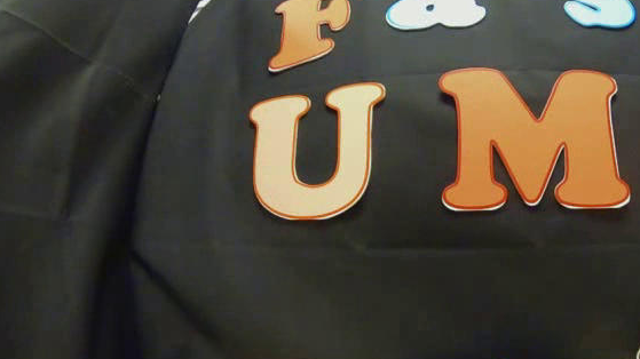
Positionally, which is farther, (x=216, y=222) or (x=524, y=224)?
(x=216, y=222)

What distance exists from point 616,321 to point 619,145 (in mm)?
347

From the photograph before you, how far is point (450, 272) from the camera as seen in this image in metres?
0.51

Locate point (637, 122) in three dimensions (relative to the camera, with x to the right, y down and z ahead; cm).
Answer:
(53.8, -13.6, 45.6)

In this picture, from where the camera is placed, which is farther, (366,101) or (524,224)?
(366,101)

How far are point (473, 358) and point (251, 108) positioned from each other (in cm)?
66.6

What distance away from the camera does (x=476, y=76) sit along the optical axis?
22.17 inches

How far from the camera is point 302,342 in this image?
0.57m

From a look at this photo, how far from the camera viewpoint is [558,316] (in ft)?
1.46

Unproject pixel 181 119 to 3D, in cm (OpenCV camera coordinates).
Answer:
(-32.1, -15.9, 79.0)

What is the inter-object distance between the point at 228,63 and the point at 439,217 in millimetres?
622

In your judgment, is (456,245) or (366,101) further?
(366,101)

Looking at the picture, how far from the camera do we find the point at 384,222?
1.828 feet

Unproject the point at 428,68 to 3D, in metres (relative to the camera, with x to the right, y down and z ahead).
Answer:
(0.185, -0.233, 0.611)

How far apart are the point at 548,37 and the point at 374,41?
339 millimetres

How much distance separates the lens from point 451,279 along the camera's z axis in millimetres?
505

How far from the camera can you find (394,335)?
1.707 feet

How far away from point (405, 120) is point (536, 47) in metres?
0.30

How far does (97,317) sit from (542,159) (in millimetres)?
880

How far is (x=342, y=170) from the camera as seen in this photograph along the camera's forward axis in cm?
60.2

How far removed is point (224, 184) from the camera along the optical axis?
2.253 ft
